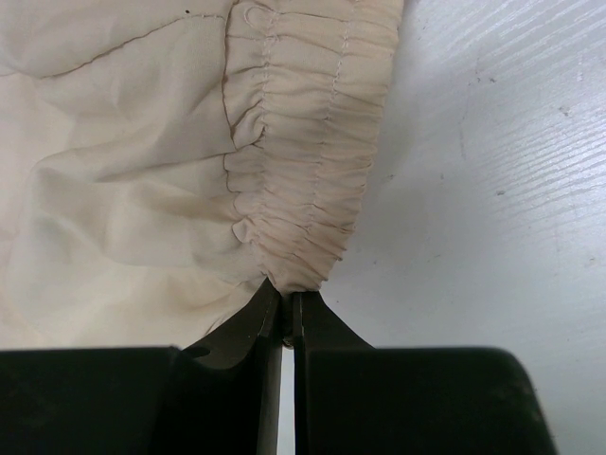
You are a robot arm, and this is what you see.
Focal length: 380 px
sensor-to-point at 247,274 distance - 15.9 centimeters.
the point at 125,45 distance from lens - 14.6 centimeters.
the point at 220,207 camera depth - 15.6 centimeters.
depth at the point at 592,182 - 12.7 centimeters.
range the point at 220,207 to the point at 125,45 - 7.3 centimeters.
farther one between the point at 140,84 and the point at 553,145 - The point at 140,84.
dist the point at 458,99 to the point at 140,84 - 12.1 centimeters.
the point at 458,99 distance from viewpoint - 12.9 centimeters.
